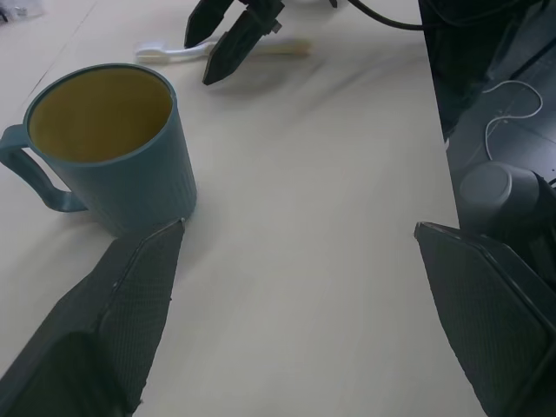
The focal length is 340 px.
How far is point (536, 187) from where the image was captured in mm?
403

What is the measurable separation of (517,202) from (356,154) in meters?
0.243

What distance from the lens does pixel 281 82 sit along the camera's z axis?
33.6 cm

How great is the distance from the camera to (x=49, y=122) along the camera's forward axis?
0.632 feet

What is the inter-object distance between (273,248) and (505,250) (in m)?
0.176

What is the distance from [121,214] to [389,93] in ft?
0.864

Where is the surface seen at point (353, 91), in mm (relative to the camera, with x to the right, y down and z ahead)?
(73, -114, 331)

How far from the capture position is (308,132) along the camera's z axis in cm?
30.3

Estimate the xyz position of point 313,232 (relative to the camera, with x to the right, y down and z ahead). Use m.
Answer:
(0.025, 0.016, 0.248)

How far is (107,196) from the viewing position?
0.632ft

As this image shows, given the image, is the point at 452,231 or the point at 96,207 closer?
the point at 452,231

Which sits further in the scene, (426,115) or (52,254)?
(426,115)

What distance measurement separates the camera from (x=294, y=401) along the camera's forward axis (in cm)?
18.9

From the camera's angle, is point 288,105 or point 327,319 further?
point 288,105

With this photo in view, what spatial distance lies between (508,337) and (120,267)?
0.076 metres

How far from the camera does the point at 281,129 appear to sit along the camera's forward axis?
305 millimetres

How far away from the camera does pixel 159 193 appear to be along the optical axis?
0.208 metres

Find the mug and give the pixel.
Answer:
[109, 148]
